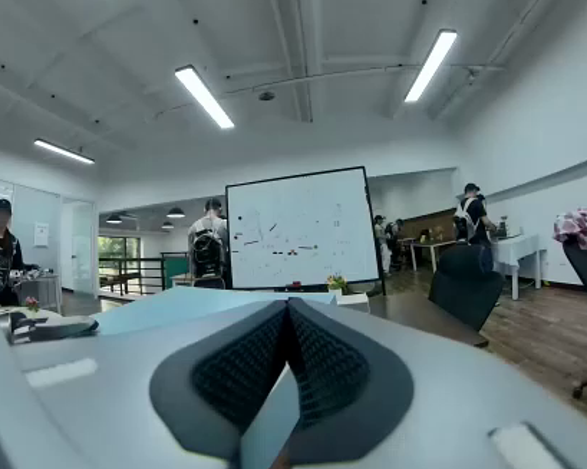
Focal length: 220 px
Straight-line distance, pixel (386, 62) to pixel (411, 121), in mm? 1521 mm
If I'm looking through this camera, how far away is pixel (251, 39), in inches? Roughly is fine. 80 in
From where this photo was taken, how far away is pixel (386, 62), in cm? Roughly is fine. 239 cm
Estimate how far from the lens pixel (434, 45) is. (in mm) 1436 mm
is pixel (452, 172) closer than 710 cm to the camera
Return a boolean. true
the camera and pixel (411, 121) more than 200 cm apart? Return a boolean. true
